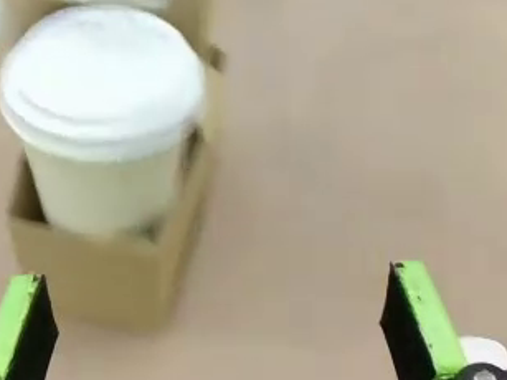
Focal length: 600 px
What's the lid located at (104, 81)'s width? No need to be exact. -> Around 0.09 meters, I'd say.
